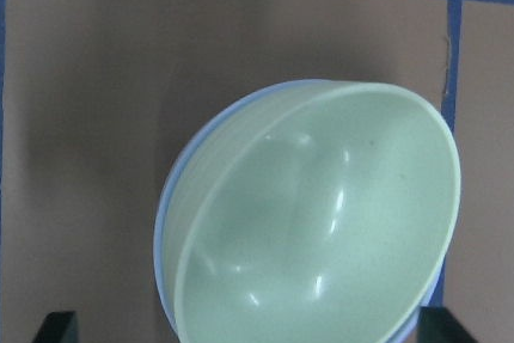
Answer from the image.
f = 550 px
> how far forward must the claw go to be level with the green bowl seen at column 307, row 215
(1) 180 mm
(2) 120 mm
(2)
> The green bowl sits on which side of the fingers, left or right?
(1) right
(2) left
(1)
